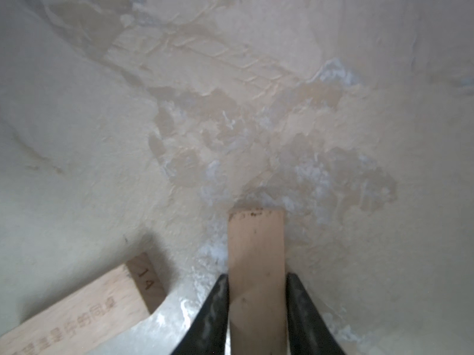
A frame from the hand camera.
I can touch the pale tan rectangular wooden bar near [255, 239] with my fingertips by moving 0 mm to the left, 26 mm up and 3 mm forward.
The camera is separated from the plain bar near [255, 276] by 85 mm.
For the fingers to point right at the plain bar near [255, 276], the wrist-cam view says move up.
